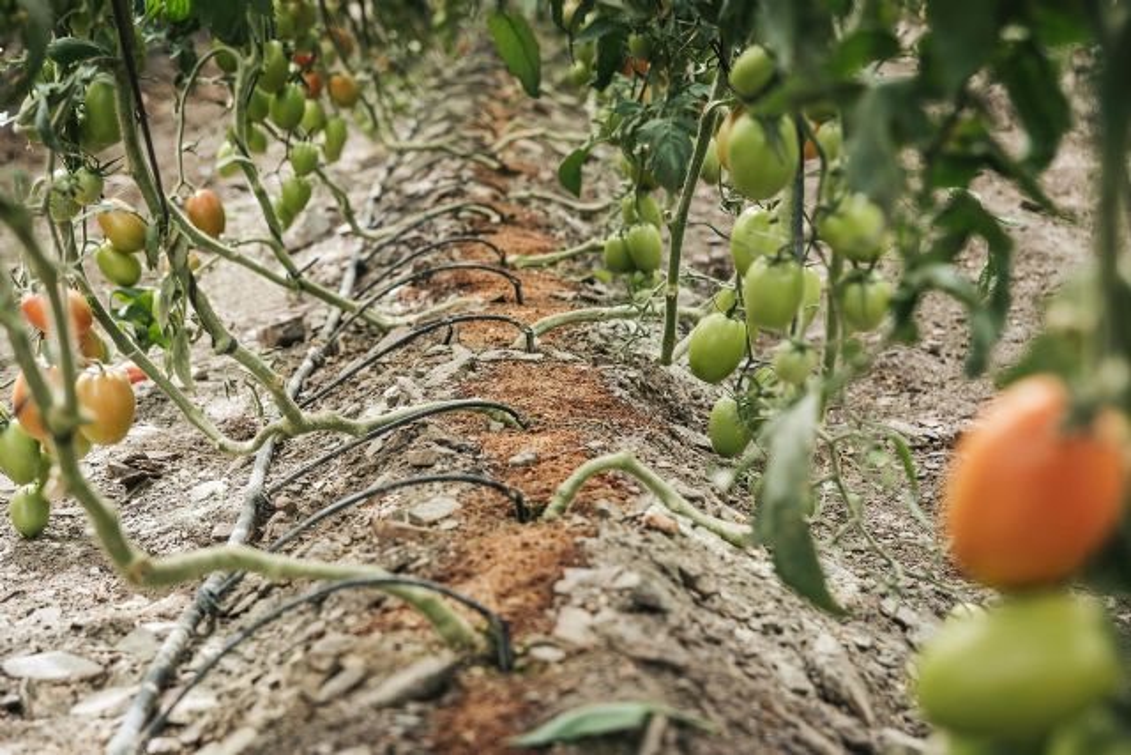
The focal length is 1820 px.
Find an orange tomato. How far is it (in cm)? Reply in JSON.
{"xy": [1034, 488], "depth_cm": 55.4}
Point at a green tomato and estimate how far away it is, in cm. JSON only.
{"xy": [1018, 667], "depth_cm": 55.8}
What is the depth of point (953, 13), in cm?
61.5
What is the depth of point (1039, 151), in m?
0.703
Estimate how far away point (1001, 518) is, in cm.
56.4
